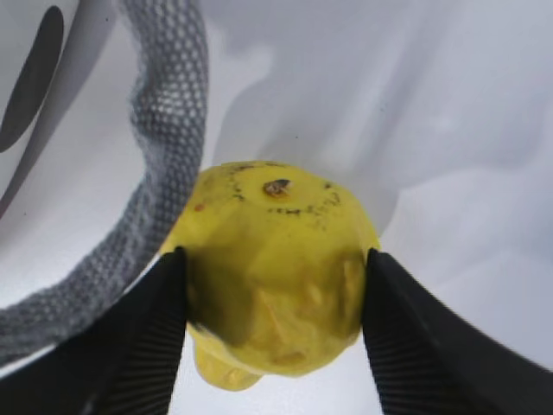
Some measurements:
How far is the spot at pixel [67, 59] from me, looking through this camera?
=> approximately 0.187 meters
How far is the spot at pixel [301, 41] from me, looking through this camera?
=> approximately 0.167 meters
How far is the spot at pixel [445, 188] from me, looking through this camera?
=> approximately 0.162 meters
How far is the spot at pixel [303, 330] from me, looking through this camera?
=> approximately 0.104 meters
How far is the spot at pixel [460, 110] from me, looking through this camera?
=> approximately 0.158 meters
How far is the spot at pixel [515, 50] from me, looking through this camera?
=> approximately 0.152 meters
